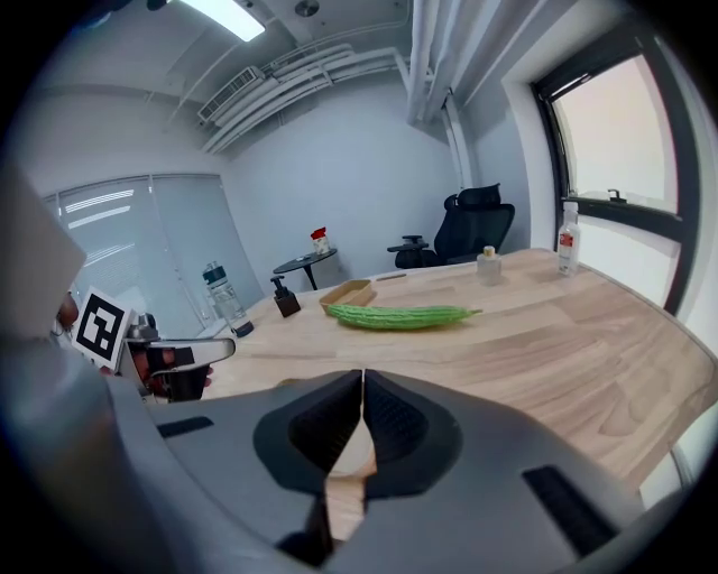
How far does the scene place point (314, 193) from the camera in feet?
6.488

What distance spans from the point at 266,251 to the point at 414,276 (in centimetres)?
247.0

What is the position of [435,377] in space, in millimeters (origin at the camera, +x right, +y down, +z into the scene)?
(109, 133, 221)

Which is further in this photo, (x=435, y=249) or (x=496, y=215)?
(x=435, y=249)

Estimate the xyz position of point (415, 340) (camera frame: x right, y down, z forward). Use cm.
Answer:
(10.2, 10.1, 30.5)

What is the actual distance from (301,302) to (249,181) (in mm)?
2573

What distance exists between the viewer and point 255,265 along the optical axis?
2.474 m

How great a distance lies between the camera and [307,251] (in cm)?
226.9

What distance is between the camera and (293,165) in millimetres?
1872

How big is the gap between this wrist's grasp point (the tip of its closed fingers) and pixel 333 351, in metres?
0.249

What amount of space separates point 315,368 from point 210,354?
0.628 ft

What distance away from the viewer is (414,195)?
70.07 inches

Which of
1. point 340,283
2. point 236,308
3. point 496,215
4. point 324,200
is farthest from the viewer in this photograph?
point 340,283

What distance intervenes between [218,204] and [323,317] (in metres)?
2.768

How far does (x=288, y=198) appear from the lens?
2.048 m

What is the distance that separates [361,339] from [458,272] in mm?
396

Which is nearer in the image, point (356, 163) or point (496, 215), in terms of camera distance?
point (496, 215)

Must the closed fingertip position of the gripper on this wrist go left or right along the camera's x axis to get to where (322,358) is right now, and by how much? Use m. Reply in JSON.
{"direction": "left", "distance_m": 0.073}

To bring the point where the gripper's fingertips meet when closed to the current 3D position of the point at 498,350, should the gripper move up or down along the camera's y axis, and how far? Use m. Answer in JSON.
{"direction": "down", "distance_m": 0.049}

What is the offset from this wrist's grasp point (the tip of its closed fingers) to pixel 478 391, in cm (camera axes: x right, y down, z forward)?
(16.0, 8.5, 6.9)

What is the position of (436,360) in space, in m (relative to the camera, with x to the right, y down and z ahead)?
(0.121, 0.118, 0.248)

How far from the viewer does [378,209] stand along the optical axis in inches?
75.89

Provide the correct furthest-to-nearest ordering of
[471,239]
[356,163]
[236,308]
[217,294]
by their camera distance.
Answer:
1. [356,163]
2. [471,239]
3. [236,308]
4. [217,294]

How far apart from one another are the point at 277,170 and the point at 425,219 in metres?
2.067

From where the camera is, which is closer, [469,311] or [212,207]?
[469,311]

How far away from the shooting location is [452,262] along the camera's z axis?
24.22 inches

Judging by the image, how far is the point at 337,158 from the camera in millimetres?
1773
